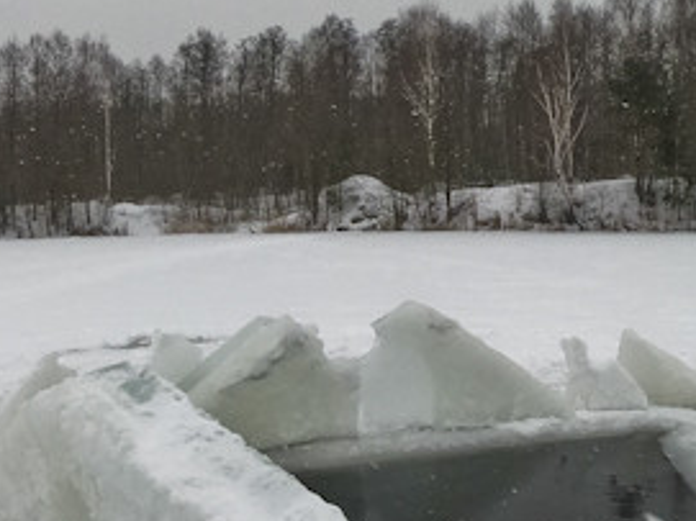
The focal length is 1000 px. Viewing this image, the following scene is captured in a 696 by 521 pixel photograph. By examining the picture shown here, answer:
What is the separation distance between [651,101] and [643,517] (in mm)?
27943

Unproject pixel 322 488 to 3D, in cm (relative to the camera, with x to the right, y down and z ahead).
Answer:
(-10, 95, 411)

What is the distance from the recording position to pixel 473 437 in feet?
15.1

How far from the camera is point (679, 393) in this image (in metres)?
5.16

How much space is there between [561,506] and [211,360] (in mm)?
1904

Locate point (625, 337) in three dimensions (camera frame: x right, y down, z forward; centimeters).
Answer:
(157, 44, 548)

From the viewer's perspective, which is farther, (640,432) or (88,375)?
(640,432)

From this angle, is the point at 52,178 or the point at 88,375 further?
the point at 52,178

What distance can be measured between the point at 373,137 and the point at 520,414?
108 ft

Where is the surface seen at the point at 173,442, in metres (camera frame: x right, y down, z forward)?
(-0.54, 0.58, 3.17)

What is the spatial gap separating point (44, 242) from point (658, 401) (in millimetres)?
25951

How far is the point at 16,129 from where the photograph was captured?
4233cm

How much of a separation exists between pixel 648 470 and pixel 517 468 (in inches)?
22.2

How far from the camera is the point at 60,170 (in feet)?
126

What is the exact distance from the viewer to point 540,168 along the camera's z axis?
37.1m

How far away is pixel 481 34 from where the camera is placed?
43.7 metres

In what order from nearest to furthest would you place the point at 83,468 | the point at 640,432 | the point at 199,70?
the point at 83,468
the point at 640,432
the point at 199,70

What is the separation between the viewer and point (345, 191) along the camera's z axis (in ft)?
116

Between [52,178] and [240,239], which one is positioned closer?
[240,239]

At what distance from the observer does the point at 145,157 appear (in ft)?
147

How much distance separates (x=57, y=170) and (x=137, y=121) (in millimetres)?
8571

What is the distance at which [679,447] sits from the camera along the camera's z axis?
440cm

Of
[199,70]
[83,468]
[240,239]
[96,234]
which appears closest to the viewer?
[83,468]
